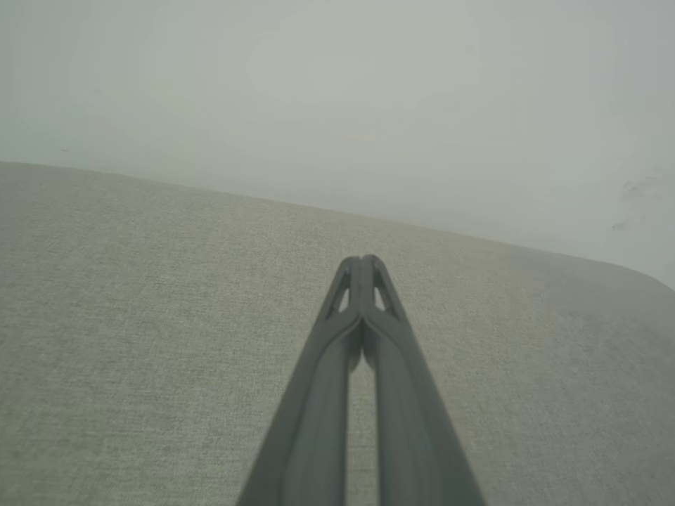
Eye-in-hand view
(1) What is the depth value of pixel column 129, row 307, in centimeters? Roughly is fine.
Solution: 25 centimeters
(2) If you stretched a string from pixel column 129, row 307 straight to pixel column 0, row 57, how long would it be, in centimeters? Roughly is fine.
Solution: 56 centimeters
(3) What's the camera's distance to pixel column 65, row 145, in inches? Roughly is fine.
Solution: 24 inches
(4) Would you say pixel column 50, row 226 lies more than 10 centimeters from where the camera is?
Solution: yes
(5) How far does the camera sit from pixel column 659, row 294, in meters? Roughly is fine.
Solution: 0.49 meters
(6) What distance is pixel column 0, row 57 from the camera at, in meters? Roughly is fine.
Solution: 0.53 meters
